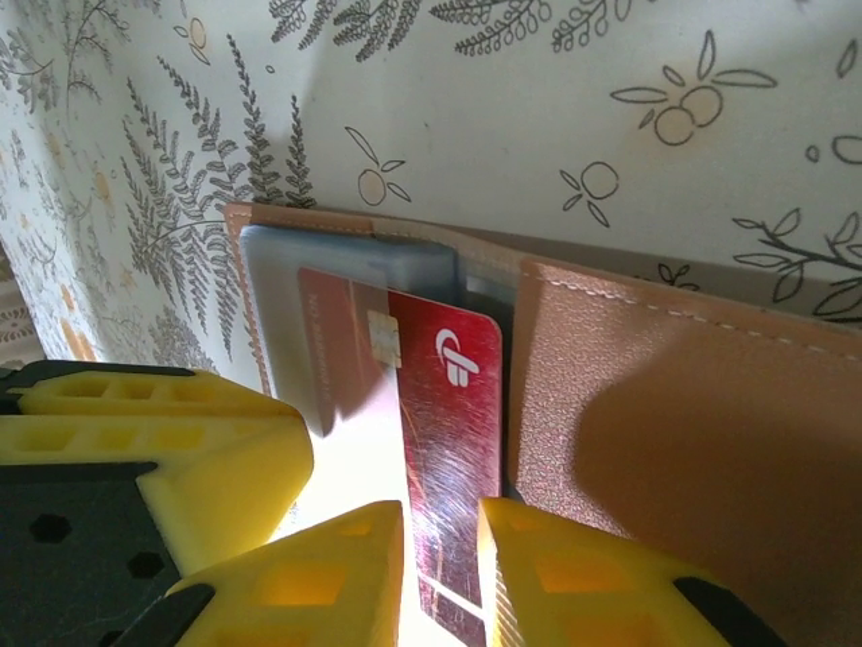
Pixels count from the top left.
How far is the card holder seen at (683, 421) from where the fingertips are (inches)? 1.8 in
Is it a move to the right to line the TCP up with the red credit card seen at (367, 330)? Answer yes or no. no
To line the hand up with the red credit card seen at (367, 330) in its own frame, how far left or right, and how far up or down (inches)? left: 0.6 in, up: 1.0 in
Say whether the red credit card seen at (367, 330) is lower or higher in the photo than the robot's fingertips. higher
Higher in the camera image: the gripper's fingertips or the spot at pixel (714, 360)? the spot at pixel (714, 360)
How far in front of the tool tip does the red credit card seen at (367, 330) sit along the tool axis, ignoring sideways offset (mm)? 26 mm
